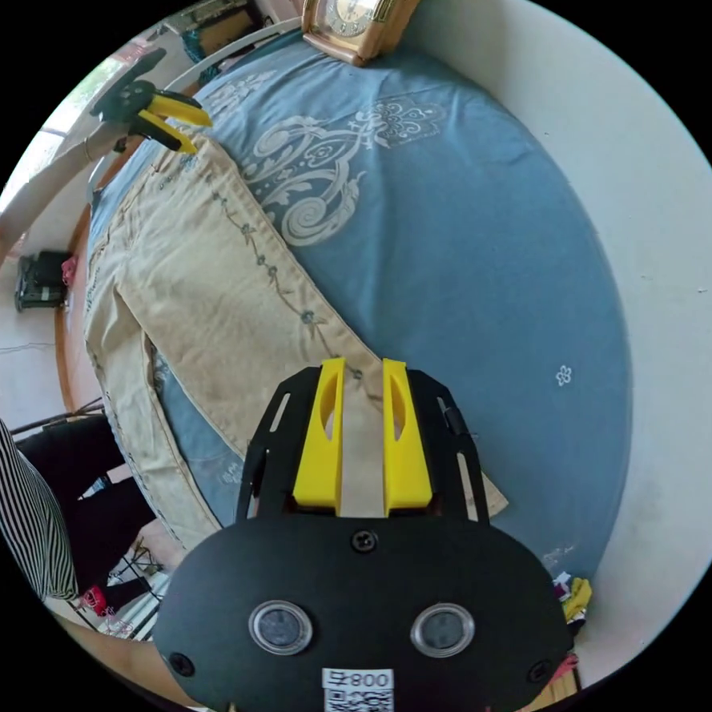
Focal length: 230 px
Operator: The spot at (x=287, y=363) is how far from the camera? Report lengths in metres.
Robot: Approx. 0.242 m
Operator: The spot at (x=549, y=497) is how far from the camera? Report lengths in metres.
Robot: Approx. 0.184 m
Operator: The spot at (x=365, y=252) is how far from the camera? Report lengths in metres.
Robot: Approx. 0.230 m
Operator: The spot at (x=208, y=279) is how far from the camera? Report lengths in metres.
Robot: Approx. 0.256 m
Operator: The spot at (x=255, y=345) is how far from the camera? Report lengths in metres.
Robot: Approx. 0.248 m
